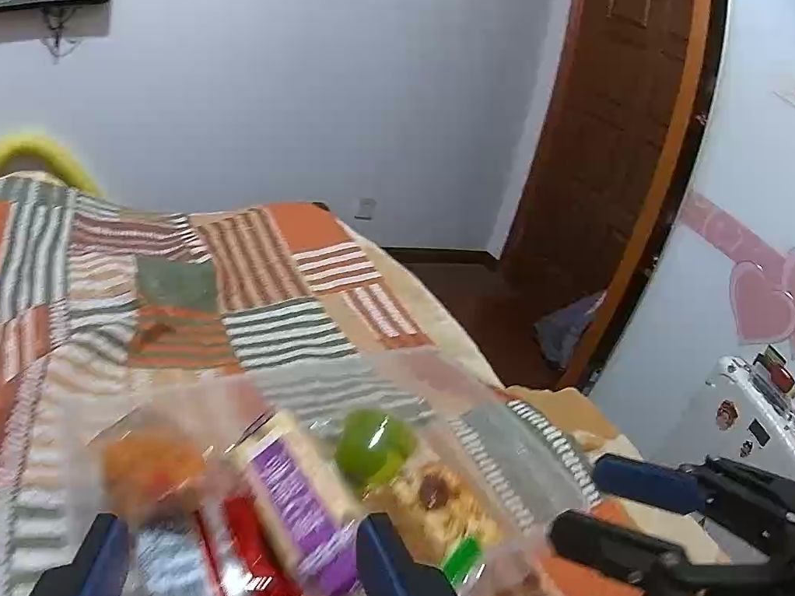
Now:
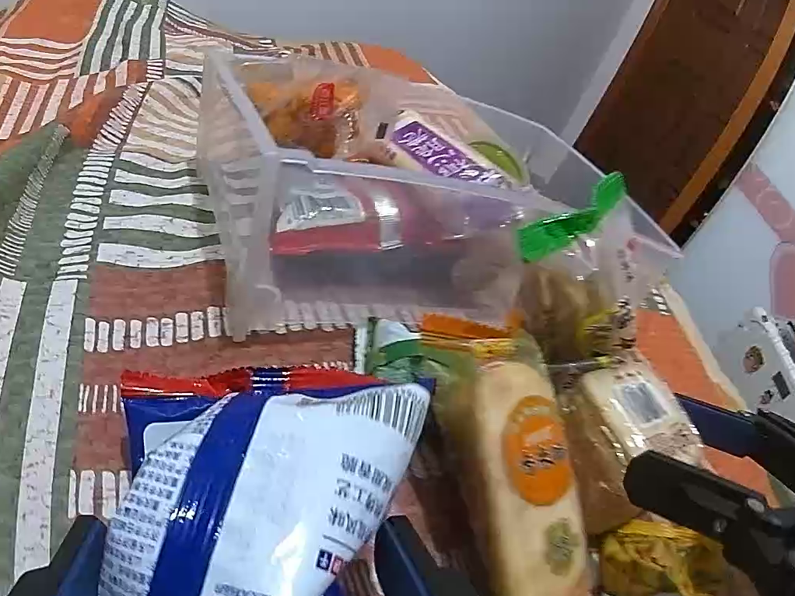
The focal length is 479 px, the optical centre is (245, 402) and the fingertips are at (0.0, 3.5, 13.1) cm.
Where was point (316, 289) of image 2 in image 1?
out of view
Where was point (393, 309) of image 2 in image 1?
out of view
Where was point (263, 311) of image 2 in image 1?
out of view
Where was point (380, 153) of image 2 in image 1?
[243, 494]
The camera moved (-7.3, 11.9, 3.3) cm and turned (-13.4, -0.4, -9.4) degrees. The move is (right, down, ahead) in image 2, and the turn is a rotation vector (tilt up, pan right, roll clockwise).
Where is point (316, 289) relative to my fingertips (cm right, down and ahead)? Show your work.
Match in image 1: out of view, so can't triangulate
Depth: about 16.8 cm
Right of the camera = (x - centre x) * depth / focal length = (316 - 245) * 16.8 / 479 = 2.5 cm
Down from the camera = (y - centre y) * depth / focal length = (289 - 402) * 16.8 / 479 = -4.0 cm
Offset = (right, down, depth) - fingertips = (2.5, -4.0, 16.8) - (0.0, 3.5, 13.1) = (2.5, -7.5, 3.7) cm
Is that point where the fingertips would close? no
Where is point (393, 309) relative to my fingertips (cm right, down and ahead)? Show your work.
Match in image 1: out of view, so can't triangulate
Depth: about 18.5 cm
Right of the camera: about 6.0 cm
Down from the camera: about -3.8 cm
Offset = (right, down, depth) - fingertips = (6.0, -3.8, 18.5) - (0.0, 3.5, 13.1) = (6.0, -7.3, 5.4) cm
Is that point where the fingertips would close? no
